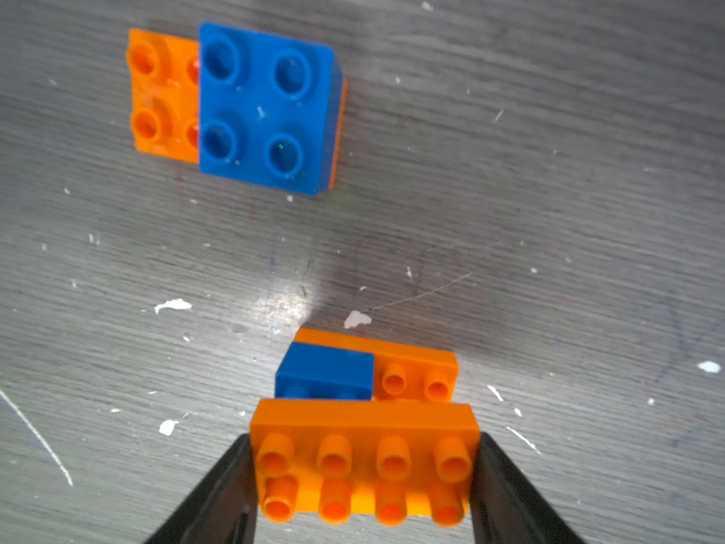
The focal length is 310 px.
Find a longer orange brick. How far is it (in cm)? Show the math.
Location: (347, 458)
Endpoints: (255, 460), (473, 465)
Span in pixels = sqrt((473 - 255)^2 + (465 - 460)^2) = 218 px
Real span: about 5.6 cm
Depth = focal length * real span / span in pixels = 310 * 5.6 / 218 = 8.0 cm
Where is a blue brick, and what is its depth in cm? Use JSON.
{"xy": [272, 80], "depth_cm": 6.9}
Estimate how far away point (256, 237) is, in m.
0.11
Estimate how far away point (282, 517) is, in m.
0.08
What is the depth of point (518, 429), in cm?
12.9
